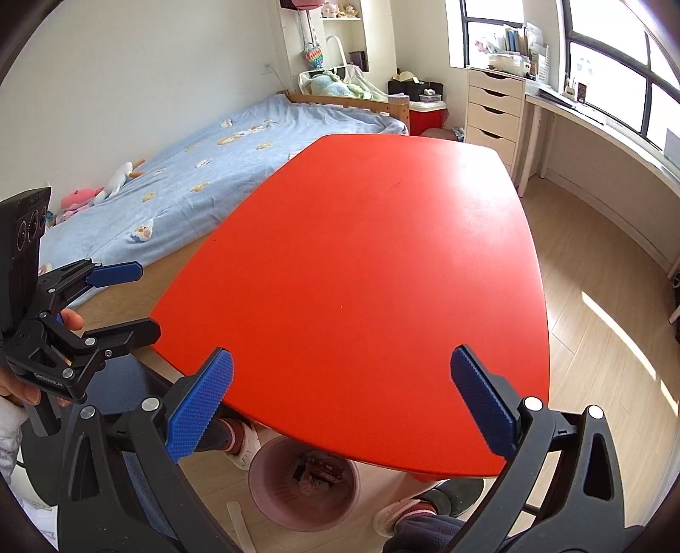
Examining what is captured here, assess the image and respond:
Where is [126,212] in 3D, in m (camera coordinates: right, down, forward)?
(-0.880, -0.259, 0.788)

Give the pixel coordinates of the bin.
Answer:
(272,502)

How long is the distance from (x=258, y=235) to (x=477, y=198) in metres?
0.38

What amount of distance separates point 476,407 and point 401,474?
61.9cm

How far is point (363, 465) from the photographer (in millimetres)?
531

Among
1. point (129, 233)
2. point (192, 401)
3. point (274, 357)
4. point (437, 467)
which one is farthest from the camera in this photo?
point (129, 233)

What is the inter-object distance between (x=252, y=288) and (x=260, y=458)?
0.34 metres

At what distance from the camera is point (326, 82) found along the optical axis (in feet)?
4.19

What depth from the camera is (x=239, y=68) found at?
4.058ft

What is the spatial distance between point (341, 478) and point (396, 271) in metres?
0.52

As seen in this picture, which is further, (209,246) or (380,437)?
(209,246)

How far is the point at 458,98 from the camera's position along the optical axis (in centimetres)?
157.9

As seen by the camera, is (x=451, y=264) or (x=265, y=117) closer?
(x=451, y=264)

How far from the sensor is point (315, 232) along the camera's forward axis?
0.39 meters

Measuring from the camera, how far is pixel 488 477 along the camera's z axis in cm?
14.7

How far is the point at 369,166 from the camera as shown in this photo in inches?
20.61

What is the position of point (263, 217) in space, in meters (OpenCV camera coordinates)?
(-0.134, -0.103, 0.440)

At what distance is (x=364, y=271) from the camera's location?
1.064 ft
